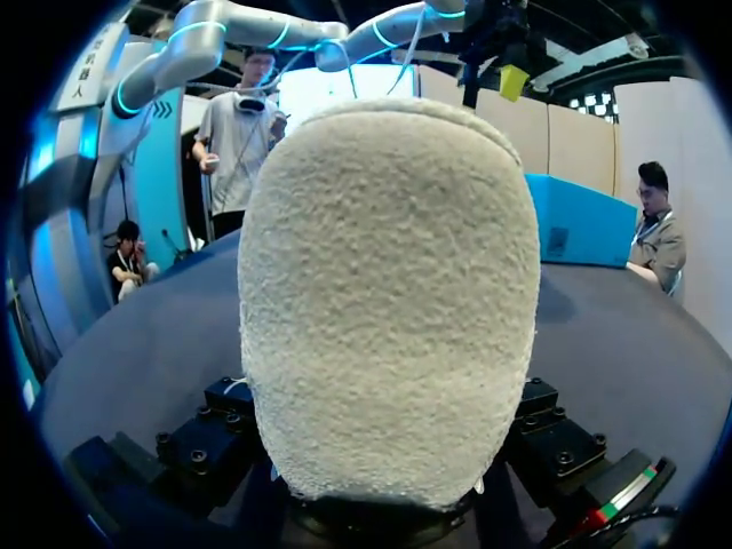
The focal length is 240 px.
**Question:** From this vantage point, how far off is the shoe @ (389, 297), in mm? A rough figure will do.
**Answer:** 45

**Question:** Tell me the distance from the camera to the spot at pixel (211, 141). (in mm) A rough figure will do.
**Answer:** 751

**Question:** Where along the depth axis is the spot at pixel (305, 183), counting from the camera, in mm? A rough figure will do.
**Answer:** 45

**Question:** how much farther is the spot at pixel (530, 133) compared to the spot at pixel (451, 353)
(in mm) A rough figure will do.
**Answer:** 1646

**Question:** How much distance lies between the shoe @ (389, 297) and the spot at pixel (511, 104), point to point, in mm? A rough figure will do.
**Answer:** 2656

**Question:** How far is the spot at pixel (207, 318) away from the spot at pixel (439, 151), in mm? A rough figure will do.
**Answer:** 238

